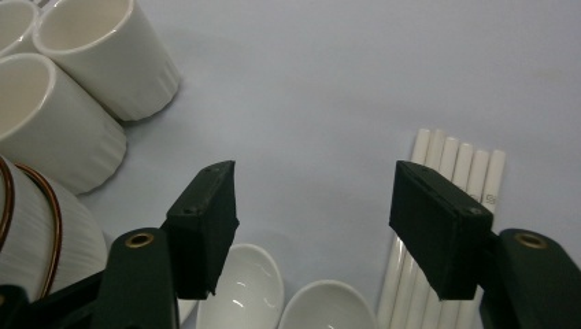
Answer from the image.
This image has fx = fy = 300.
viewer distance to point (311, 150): 19.3 centimeters
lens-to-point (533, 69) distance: 19.6 centimeters
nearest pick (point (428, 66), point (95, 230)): point (95, 230)
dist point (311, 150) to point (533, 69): 15.7 centimeters
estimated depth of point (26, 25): 20.9 centimeters
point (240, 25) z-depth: 25.9 centimeters
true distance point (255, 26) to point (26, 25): 16.4 centimeters
